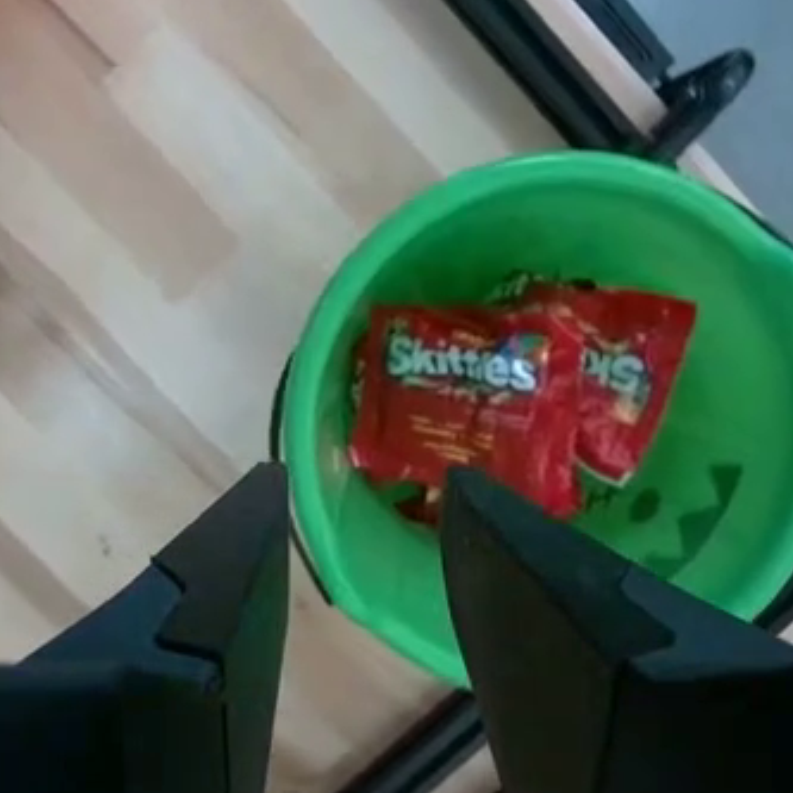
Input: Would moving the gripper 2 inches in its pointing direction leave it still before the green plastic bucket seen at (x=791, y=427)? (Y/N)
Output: Y
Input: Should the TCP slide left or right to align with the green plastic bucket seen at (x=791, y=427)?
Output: Right, no doubt.
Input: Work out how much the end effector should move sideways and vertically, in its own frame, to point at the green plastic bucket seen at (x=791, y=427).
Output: Shift 5.6 inches to the right and 1.8 inches down.
